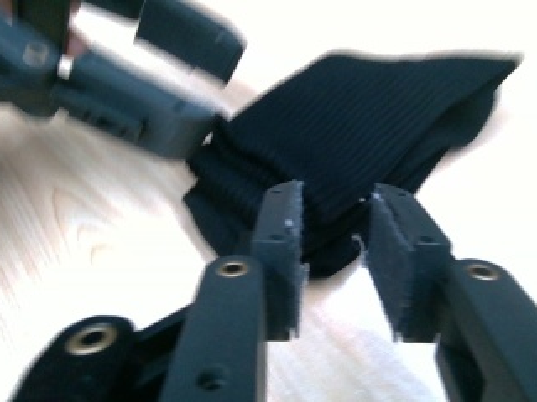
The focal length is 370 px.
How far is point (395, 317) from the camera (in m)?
0.080
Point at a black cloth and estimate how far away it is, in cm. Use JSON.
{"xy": [354, 126], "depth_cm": 16.8}
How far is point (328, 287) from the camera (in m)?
0.146
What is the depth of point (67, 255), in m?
0.163
